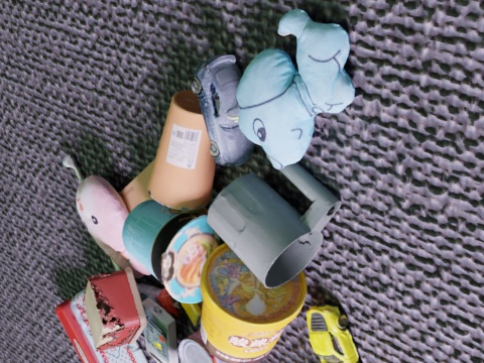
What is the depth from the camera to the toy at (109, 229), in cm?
127.9
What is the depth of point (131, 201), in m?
1.194
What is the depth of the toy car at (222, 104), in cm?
100.2
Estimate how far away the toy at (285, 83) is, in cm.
92.5
